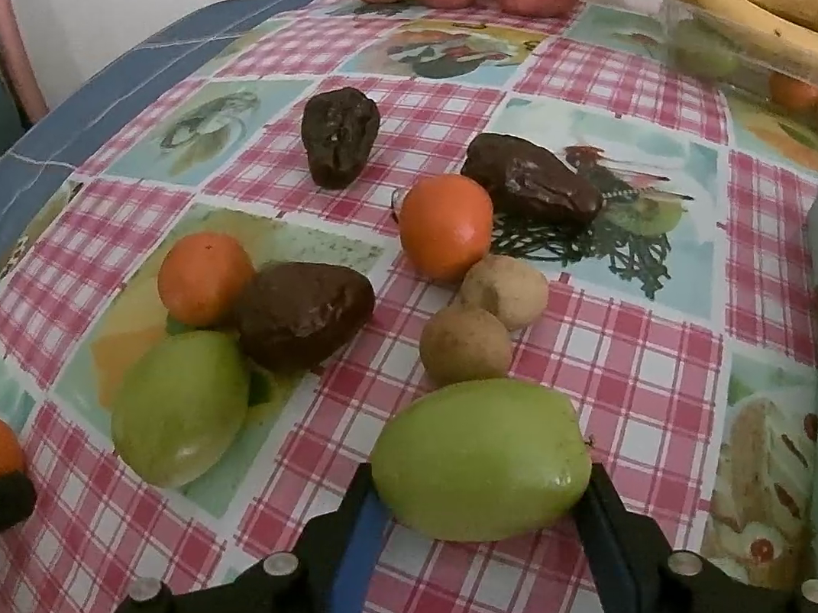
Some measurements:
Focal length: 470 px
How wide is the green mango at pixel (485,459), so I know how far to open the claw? 0.047 metres
